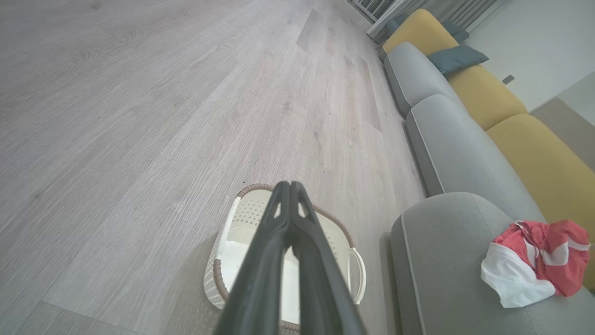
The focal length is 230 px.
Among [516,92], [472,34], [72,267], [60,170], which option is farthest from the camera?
[472,34]

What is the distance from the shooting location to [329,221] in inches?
21.26

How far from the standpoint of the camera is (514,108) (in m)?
1.76

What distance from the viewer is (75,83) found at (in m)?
0.53

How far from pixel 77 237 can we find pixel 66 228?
2.4 centimetres

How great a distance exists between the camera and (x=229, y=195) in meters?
0.60

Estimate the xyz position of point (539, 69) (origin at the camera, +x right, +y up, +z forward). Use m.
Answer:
(2.360, 0.885, 2.047)

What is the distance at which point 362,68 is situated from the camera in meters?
2.14

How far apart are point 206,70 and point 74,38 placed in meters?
0.37

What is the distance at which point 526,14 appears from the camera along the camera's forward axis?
2.49 m

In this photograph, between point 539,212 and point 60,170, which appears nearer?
point 60,170

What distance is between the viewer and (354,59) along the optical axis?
2.16 metres

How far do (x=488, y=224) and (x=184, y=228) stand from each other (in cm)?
75.1

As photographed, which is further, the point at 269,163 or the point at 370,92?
the point at 370,92

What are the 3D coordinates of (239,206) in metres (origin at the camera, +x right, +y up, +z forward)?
(-0.116, -0.095, 0.472)

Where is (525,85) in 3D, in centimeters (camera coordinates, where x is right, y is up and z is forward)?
(223.5, 72.6, 208.4)

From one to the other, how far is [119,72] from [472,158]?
152.2cm

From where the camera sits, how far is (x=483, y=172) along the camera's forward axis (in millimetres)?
1072

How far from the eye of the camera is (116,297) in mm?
367

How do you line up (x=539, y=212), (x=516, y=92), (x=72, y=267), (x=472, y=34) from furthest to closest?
(x=472, y=34) → (x=516, y=92) → (x=539, y=212) → (x=72, y=267)

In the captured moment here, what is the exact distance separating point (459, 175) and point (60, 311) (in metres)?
1.47

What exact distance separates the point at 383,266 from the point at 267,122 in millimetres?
656

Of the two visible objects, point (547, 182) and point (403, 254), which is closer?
point (403, 254)
